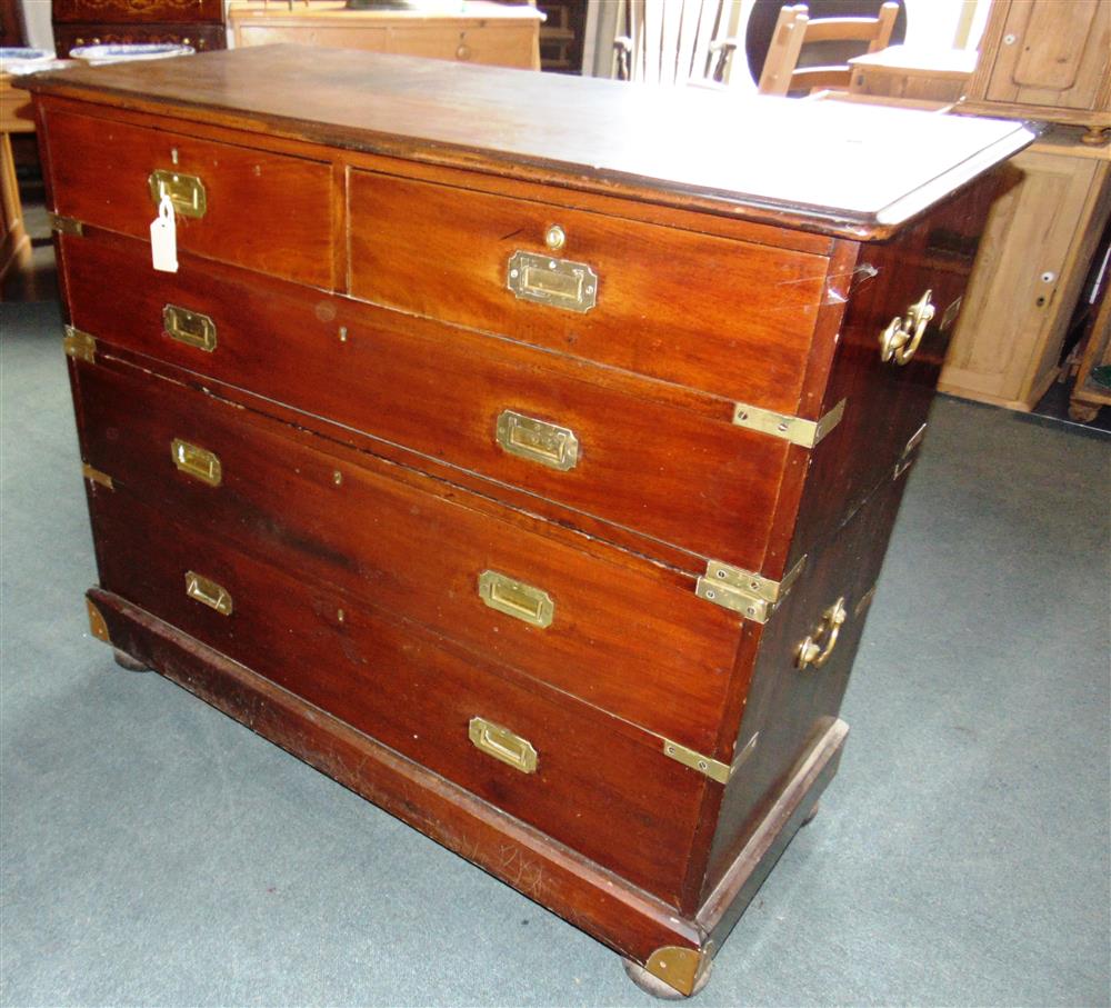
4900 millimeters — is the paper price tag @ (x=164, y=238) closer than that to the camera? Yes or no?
Yes
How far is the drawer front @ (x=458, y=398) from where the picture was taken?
It's 73.8 inches away.
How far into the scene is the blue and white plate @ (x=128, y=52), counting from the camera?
It's roughly 140.0 inches from the lens.
